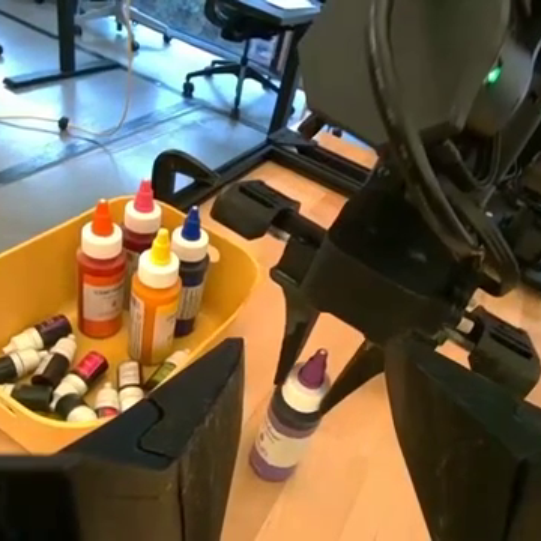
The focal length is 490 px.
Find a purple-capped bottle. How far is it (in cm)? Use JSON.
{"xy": [293, 418], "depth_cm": 29.2}
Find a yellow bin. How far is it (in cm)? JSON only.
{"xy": [17, 287], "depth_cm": 34.9}
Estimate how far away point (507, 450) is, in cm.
6.1
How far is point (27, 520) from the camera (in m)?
0.035
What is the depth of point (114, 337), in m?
0.396
